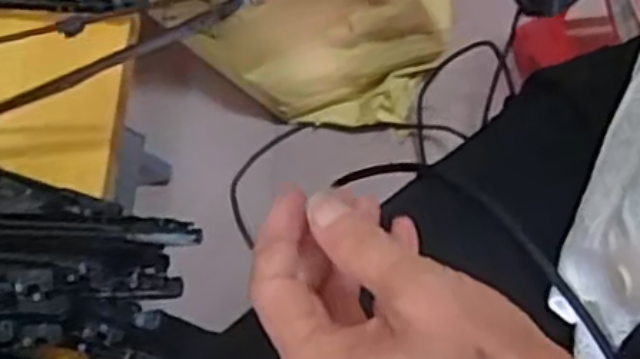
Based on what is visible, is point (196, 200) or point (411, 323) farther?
point (196, 200)

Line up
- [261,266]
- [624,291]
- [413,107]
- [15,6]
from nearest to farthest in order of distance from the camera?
[261,266], [624,291], [15,6], [413,107]

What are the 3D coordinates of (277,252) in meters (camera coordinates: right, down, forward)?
(-0.015, 0.026, 0.310)

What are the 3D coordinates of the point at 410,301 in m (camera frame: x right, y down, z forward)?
(0.028, 0.038, 0.274)

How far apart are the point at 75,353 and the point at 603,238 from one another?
0.223m

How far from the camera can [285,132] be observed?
936 mm

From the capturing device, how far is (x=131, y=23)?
1.359ft

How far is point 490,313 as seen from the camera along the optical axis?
271 mm

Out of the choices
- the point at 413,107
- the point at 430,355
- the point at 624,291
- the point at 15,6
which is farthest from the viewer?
the point at 413,107

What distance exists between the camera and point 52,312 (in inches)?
12.98

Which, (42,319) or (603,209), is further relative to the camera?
(603,209)

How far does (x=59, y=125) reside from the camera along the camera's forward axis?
39.1cm

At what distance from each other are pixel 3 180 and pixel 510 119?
246 mm

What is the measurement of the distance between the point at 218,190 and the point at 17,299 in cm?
60.2

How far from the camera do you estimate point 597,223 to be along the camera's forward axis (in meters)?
0.382

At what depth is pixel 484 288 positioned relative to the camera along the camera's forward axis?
279 mm

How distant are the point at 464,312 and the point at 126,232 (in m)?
0.147

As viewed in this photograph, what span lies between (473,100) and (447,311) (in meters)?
0.686

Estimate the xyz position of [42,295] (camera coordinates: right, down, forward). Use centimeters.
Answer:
(-10.4, 4.3, 33.1)

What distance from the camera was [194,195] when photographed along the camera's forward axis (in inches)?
36.54

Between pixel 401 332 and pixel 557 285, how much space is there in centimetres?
14.0

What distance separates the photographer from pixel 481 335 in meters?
0.264
